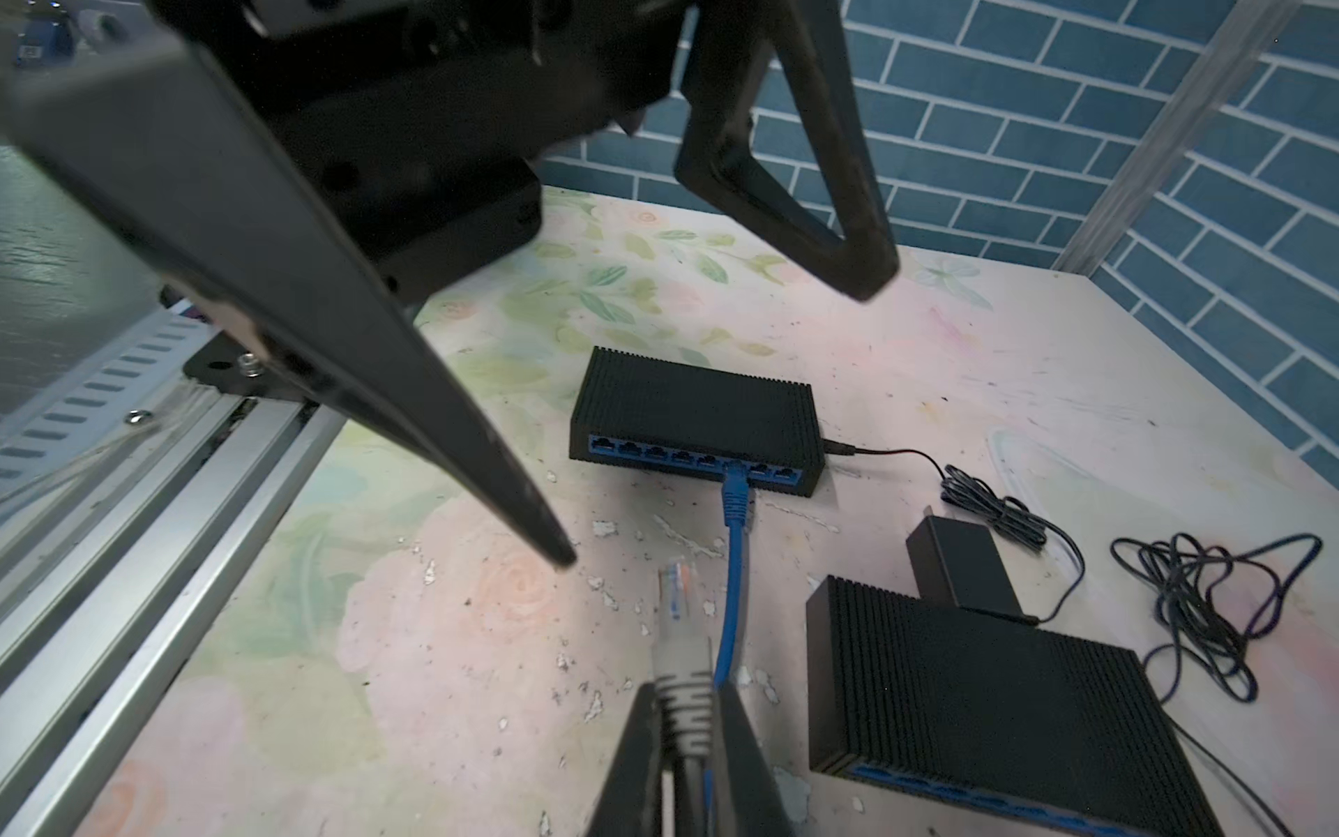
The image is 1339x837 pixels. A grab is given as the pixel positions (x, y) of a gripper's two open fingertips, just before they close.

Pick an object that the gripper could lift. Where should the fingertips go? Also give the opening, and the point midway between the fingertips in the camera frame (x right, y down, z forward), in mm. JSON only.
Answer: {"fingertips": [[1006, 492], [1007, 563]], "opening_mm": 56, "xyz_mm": [193, 48, 280]}

